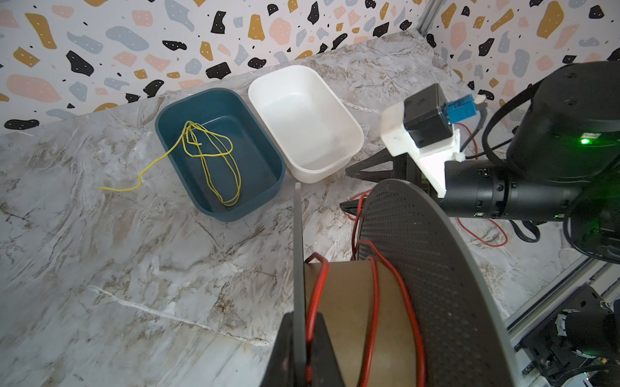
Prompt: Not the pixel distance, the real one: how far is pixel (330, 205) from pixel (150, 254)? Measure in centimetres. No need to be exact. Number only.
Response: 33

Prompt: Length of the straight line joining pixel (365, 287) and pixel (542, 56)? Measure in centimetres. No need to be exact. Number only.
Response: 76

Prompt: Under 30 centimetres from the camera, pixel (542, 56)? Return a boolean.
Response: false

